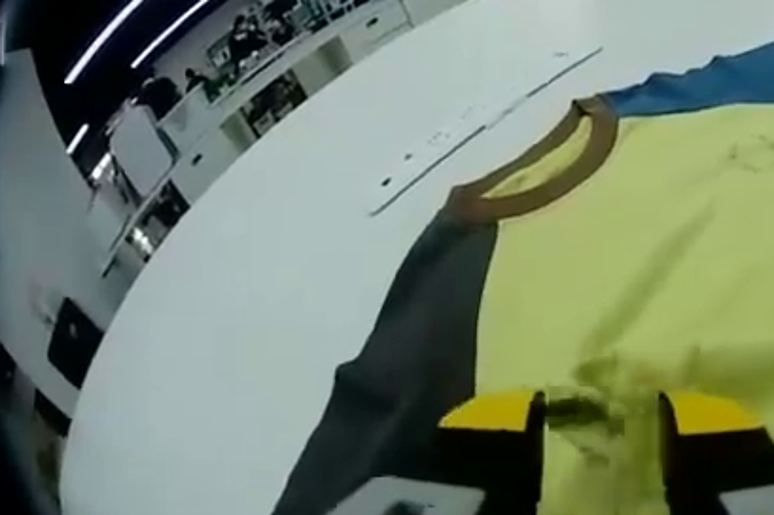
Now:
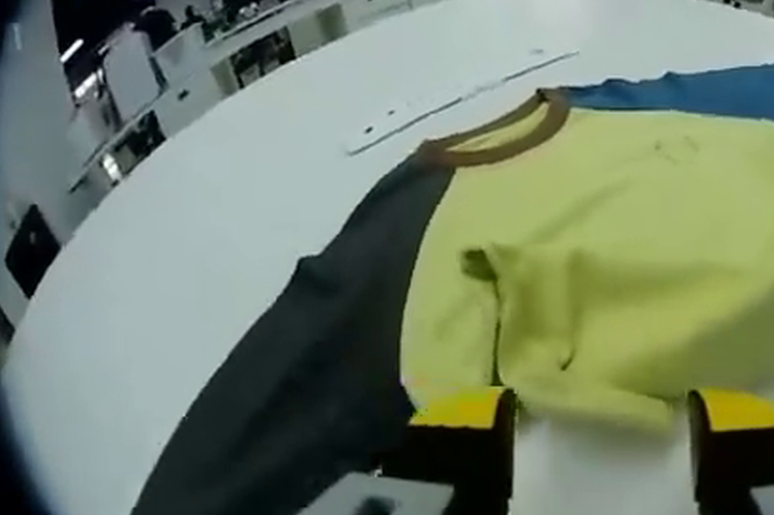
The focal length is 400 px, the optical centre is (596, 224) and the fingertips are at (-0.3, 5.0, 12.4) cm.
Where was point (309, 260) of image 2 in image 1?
[348, 367]
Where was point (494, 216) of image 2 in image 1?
[560, 281]
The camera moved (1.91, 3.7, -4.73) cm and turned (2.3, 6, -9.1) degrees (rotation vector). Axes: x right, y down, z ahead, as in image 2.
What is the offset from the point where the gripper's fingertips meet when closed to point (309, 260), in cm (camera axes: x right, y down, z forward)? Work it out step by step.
Match in image 1: (348, 367)
Lens distortion: too large to triangulate
Estimated depth ≈ 20.8 cm
Right of the camera ≈ -18.5 cm
Down from the camera ≈ 2.3 cm
From the fingertips = (right, down, depth) - fingertips = (-18.5, 2.3, 20.8) - (-0.3, 5.0, 12.4) = (-18.2, -2.7, 8.4) cm
Between the fingers? no
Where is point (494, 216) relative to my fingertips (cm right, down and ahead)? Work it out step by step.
Match in image 1: (560, 281)
Lens distortion: small
Without the rotation = (560, 281) rotated by (-2.3, -6, 9.1) degrees = (507, 289)
Disparity in y = 289 - 216 = 73 px
Pixels from centre = 289 - 224 = 65 px
Depth = (focal length · move down - pixels from centre · move ahead) / disparity = (400 · 3.7 - 65 · (-4.73)) / 73 = (1480 - (-307.45)) / 73 = 1787.45 / 73 = 24.5 cm
Right of the camera ≈ -6.4 cm
Down from the camera ≈ -0.5 cm
From the fingertips = (right, down, depth) - fingertips = (-6.4, -0.5, 24.5) - (-0.3, 5.0, 12.4) = (-6.1, -5.5, 12.1) cm
Between the fingers? no
